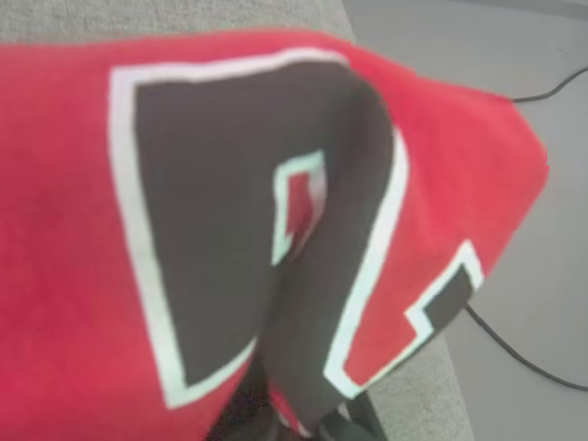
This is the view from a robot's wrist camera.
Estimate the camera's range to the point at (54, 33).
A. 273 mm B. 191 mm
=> B. 191 mm
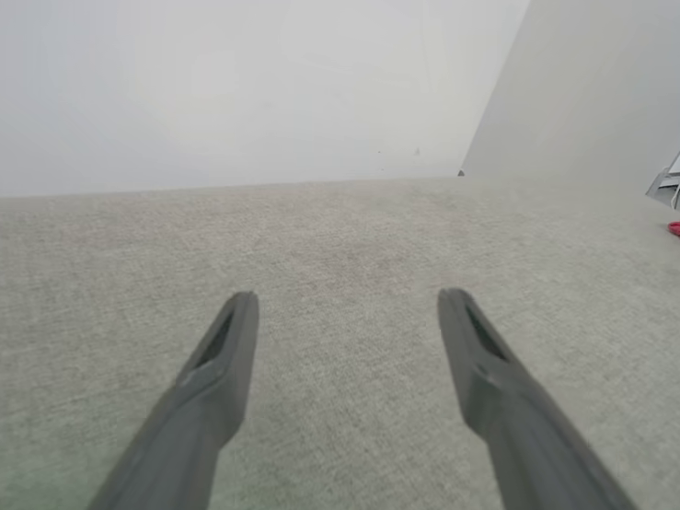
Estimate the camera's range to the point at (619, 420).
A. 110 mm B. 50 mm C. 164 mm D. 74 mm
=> C. 164 mm
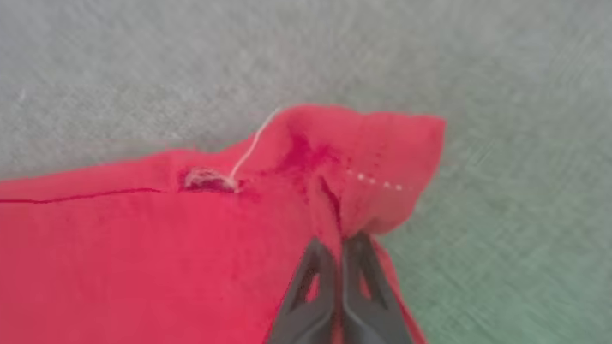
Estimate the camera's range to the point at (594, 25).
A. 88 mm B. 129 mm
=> B. 129 mm
